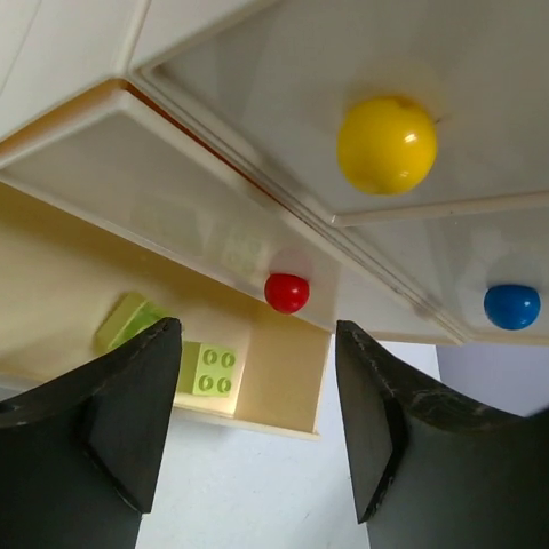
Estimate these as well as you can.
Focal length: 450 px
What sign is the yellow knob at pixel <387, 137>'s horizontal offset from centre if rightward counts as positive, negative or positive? positive
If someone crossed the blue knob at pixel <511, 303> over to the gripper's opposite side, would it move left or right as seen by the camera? left
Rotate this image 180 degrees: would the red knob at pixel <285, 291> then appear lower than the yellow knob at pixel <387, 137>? no
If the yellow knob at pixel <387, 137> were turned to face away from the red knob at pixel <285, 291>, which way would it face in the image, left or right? right
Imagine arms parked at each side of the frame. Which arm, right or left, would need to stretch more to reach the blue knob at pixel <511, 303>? left
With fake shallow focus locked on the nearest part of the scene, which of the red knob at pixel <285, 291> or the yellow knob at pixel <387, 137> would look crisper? the yellow knob
